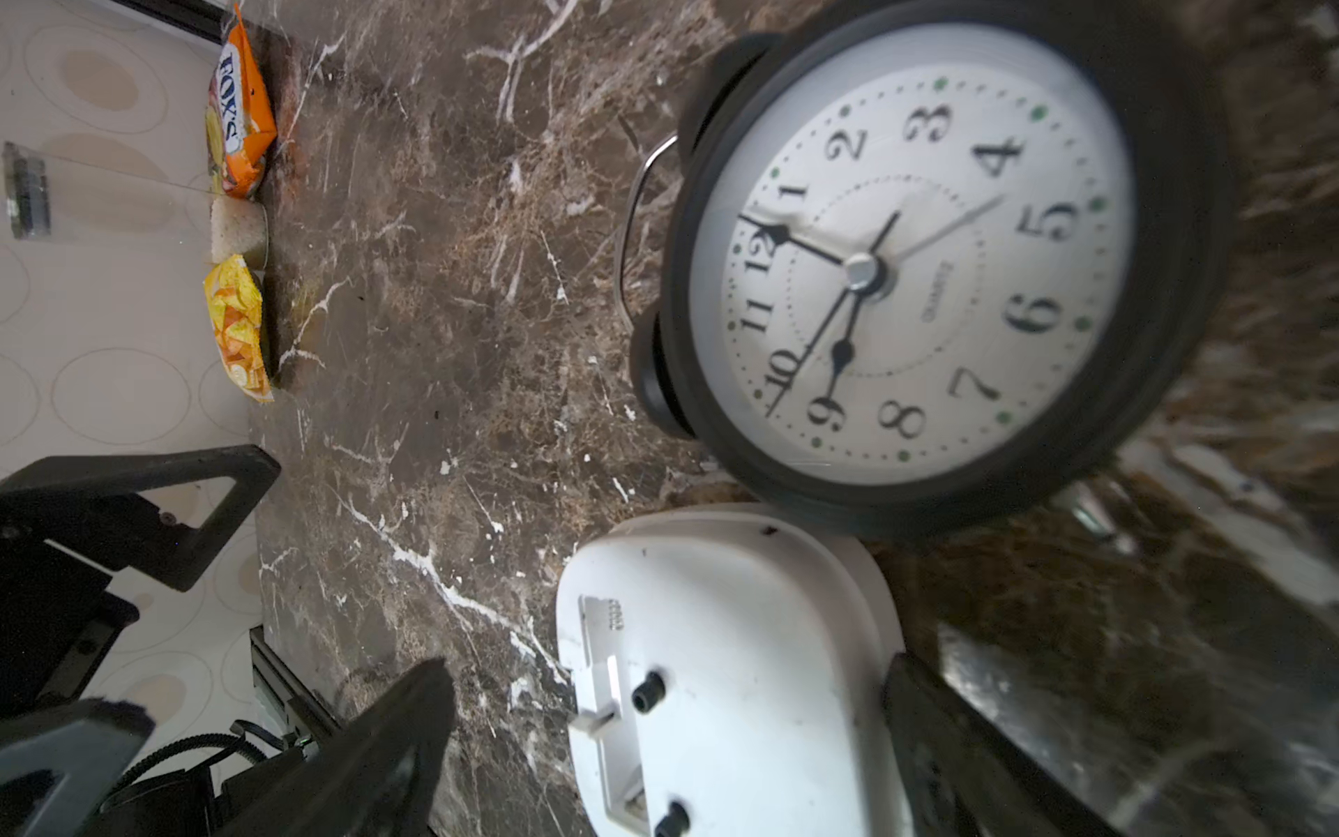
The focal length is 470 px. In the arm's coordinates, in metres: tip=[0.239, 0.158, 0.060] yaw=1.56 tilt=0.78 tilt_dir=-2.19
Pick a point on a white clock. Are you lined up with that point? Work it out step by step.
White clock: pixel (731, 653)
Spot straight below the gripper: (706, 654)
Offset right in the image ~ 0.006 m
Offset up in the image ~ 0.002 m
Image right, in the arm's axes = (cos(yaw), sin(yaw)) = (cos(1.56), sin(1.56)) = (0.011, 1.000)
Image up, in the arm's axes = (-sin(yaw), cos(yaw)) = (-1.000, 0.011)
Move = offset right * image right + offset up * image up = 0.006 * (0.011, 1.000) + 0.002 * (-1.000, 0.011) = (-0.002, 0.006) m
Goal = tip + move = (0.239, 0.158) + (-0.002, 0.006) = (0.237, 0.164) m
Distance to move = sqrt((-0.002)**2 + 0.006**2) = 0.006 m
Lined up (within 0.02 m)? 0.006 < 0.02, so yes
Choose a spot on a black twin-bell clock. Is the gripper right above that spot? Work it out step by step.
Black twin-bell clock: pixel (934, 269)
Spot straight below the gripper: (706, 654)
Offset right in the image ~ 0.042 m
Offset up in the image ~ 0.073 m
Image right, in the arm's axes = (cos(yaw), sin(yaw)) = (cos(1.56), sin(1.56)) = (0.011, 1.000)
Image up, in the arm's axes = (-sin(yaw), cos(yaw)) = (-1.000, 0.011)
Move = offset right * image right + offset up * image up = 0.042 * (0.011, 1.000) + 0.073 * (-1.000, 0.011) = (-0.073, 0.043) m
Goal = tip + move = (0.239, 0.158) + (-0.073, 0.043) = (0.166, 0.201) m
Distance to move = sqrt((-0.073)**2 + 0.043**2) = 0.085 m
Lined up (within 0.02 m)? 0.085 >= 0.02, so no
